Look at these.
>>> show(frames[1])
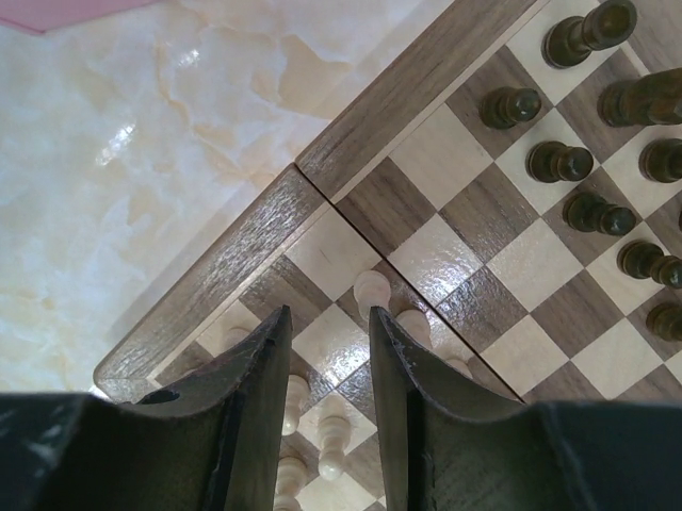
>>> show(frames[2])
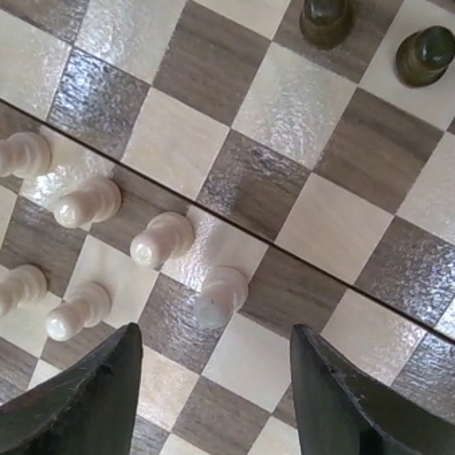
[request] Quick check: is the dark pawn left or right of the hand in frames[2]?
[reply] right
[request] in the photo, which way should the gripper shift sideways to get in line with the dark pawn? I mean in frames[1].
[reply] right
